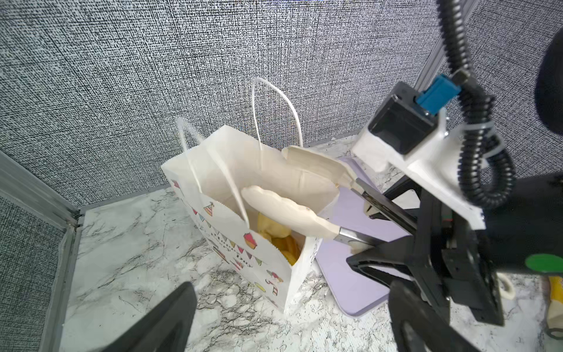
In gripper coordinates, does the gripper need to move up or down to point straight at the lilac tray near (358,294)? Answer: Go down.
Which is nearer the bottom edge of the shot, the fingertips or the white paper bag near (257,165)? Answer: The fingertips are nearer the bottom of the shot than the white paper bag near (257,165).
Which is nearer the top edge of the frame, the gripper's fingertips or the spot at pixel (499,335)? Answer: The gripper's fingertips are nearer the top of the frame than the spot at pixel (499,335).
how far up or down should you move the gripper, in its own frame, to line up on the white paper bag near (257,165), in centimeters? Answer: It's 3.5 cm down in the gripper's frame.
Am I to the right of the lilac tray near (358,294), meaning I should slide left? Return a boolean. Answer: False
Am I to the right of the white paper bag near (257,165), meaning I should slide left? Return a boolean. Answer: True
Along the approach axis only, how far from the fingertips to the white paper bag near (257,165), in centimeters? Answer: It's 23.3 cm.
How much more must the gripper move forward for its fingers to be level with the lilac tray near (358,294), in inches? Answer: 8.4 in in the pointing direction.
